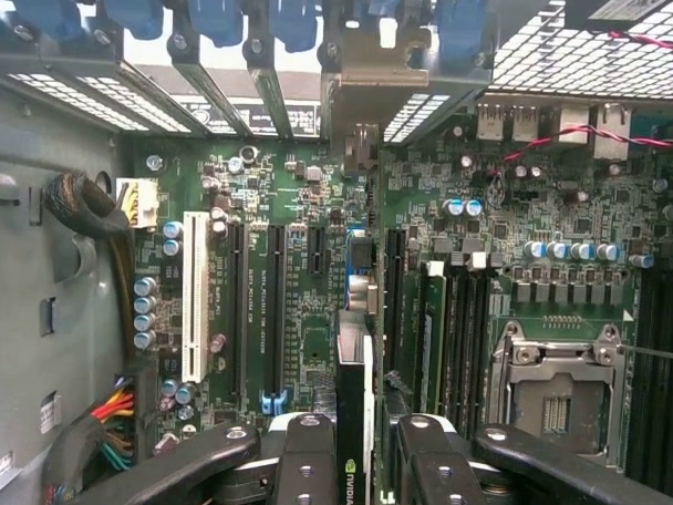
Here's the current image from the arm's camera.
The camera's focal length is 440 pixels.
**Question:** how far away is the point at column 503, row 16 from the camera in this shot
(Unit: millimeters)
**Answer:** 111 mm

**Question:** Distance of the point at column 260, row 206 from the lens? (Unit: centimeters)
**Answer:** 22.8 cm

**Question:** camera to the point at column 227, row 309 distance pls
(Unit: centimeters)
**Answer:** 23.0 cm

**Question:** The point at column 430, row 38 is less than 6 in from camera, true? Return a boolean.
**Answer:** true

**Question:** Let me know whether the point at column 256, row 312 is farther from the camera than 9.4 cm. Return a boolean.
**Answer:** true

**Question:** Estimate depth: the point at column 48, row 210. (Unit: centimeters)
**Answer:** 16.6 cm

